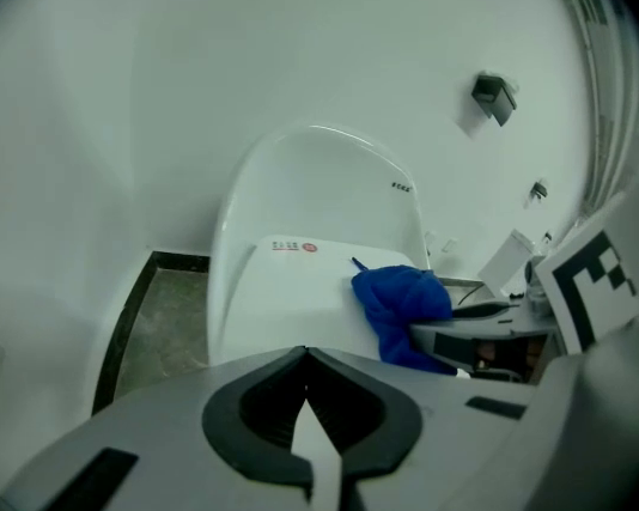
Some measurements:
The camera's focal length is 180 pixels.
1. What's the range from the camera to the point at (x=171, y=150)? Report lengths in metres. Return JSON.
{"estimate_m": 0.374}
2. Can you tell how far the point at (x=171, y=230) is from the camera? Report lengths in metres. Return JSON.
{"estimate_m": 0.532}
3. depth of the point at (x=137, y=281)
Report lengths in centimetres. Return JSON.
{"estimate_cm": 44.8}
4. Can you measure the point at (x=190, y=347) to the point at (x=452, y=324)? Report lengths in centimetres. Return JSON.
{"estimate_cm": 65.8}
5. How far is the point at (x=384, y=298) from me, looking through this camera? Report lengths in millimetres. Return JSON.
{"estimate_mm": 169}
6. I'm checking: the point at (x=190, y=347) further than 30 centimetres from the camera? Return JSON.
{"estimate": true}
